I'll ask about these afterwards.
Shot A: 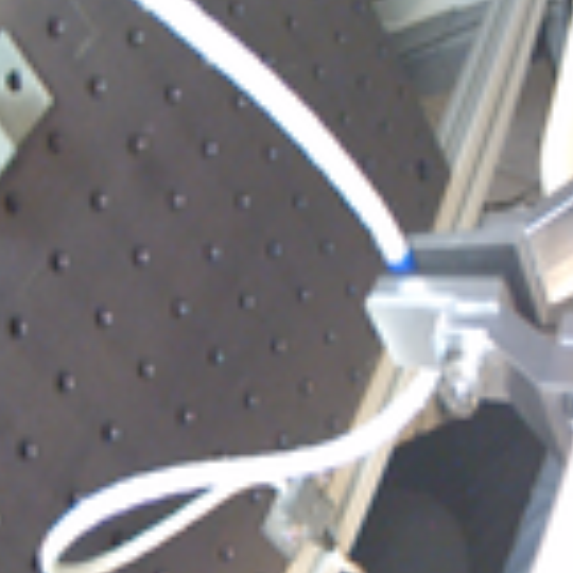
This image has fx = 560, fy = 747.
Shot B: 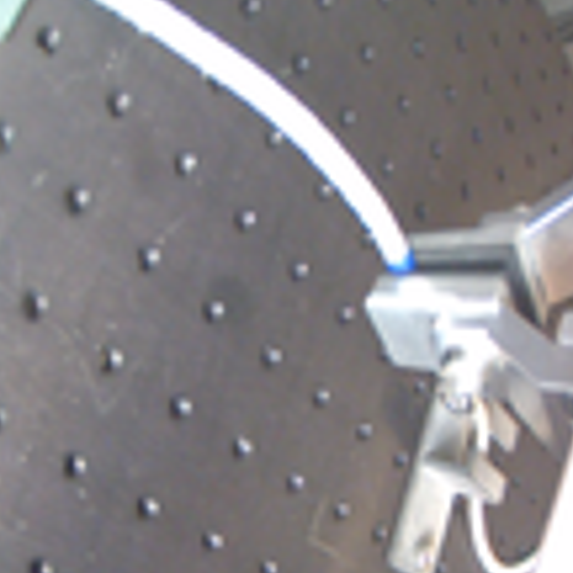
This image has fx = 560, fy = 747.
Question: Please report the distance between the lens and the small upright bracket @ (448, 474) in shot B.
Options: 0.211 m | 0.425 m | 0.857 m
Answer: 0.211 m

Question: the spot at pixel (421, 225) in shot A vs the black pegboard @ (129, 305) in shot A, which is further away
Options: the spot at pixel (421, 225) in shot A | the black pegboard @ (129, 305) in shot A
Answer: the spot at pixel (421, 225) in shot A

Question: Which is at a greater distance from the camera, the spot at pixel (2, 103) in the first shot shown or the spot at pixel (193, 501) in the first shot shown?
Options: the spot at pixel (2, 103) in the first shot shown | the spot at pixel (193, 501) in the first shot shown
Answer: the spot at pixel (193, 501) in the first shot shown

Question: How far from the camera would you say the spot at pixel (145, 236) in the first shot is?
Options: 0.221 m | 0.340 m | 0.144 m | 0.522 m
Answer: 0.221 m

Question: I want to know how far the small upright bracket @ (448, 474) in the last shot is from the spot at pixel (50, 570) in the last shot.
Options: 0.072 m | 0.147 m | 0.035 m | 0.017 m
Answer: 0.147 m

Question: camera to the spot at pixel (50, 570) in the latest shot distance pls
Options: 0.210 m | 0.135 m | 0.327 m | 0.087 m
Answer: 0.135 m

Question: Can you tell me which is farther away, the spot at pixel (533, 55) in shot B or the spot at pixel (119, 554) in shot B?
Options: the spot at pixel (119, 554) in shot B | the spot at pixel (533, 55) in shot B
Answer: the spot at pixel (533, 55) in shot B

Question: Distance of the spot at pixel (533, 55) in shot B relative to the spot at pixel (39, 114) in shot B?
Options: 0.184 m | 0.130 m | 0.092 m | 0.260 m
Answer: 0.260 m

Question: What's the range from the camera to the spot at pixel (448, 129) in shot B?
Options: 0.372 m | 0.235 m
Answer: 0.235 m

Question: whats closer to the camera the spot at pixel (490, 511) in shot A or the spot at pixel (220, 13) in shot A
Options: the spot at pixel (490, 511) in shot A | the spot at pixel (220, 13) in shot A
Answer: the spot at pixel (220, 13) in shot A

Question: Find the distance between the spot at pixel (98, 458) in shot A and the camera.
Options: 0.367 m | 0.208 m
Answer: 0.208 m

